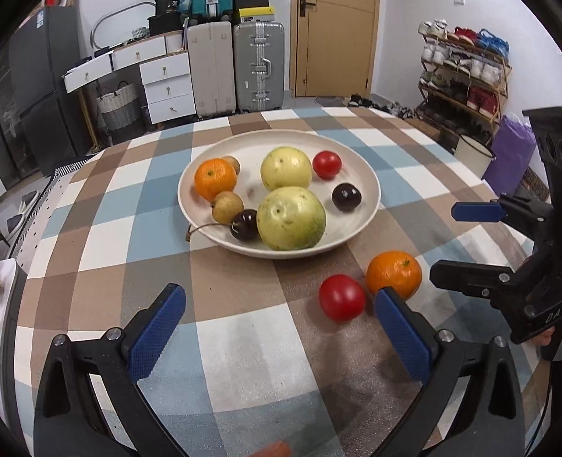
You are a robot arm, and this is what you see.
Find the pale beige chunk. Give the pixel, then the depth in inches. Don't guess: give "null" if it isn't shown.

null

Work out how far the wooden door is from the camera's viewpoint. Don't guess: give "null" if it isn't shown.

75.6 inches

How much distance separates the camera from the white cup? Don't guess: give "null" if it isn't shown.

null

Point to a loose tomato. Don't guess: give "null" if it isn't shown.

(341, 297)

